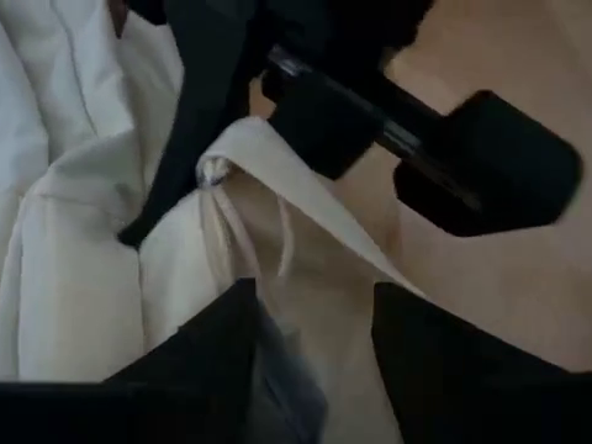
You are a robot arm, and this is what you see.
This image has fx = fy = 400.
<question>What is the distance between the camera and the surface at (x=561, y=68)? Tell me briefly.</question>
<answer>309 millimeters, roughly.</answer>
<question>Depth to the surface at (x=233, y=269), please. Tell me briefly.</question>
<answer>The camera is 112 millimeters from the surface at (x=233, y=269).</answer>
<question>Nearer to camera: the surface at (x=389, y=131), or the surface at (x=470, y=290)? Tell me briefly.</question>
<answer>The surface at (x=389, y=131) is closest.</answer>
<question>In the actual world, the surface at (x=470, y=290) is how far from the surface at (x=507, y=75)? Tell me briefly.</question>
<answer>I'd say 197 millimeters.</answer>
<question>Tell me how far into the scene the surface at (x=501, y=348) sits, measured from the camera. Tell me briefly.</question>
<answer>The surface at (x=501, y=348) sits about 66 millimeters away.</answer>
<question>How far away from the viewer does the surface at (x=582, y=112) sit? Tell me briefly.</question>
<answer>About 273 millimeters.</answer>
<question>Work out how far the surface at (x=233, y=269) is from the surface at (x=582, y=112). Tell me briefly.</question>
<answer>Looks like 274 millimeters.</answer>
